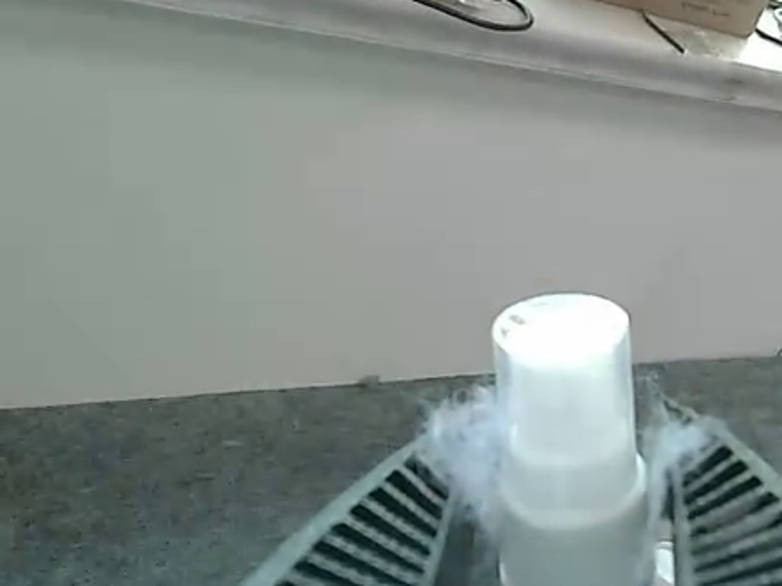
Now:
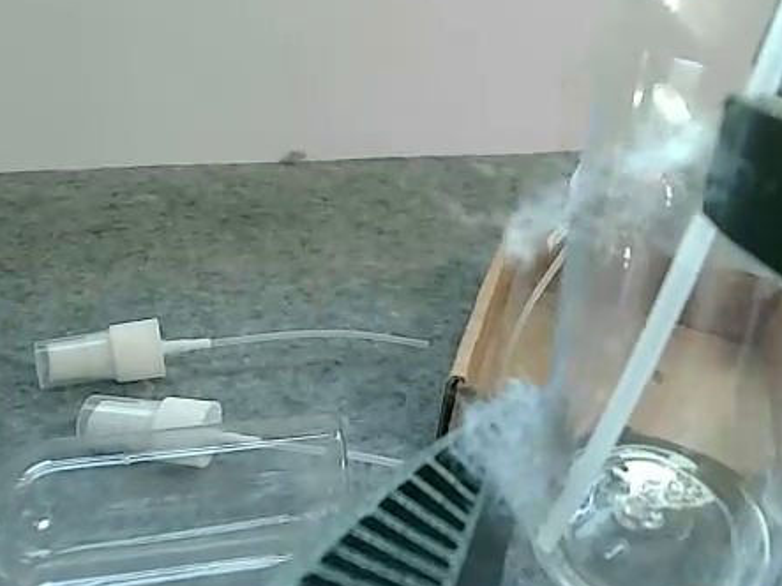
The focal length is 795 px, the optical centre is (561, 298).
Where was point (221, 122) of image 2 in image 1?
[304, 354]
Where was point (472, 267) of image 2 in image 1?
hidden
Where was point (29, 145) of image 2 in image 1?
[137, 379]
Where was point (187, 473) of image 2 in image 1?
out of view
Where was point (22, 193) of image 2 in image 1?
[125, 432]
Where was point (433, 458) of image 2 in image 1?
on the gripper
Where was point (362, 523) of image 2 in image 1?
on the gripper
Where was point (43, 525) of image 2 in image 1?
out of view
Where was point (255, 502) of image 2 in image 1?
out of view
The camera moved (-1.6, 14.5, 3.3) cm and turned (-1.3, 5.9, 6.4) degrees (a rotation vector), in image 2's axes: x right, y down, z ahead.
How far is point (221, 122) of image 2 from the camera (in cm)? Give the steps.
In image 1: (304, 354)
Lens distortion: small
With the camera's turn undone = (304, 354) rotated by (1.3, -5.9, -6.4) degrees = (218, 372)
Shift in y = 372 − 122 = 250 px
Pixels from centre = 372 − 298 = 74 px
Depth = (focal length × move down − pixels from centre × move ahead) / shift = (795 × 14.5 − 74 × 3.3) / 250 = (11527.5 − 244.2) / 250 = 11283.3 / 250 = 45.1 cm
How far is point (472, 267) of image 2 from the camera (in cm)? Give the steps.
In image 1: hidden, so can't triangulate
Estimated depth ≈ 44.0 cm
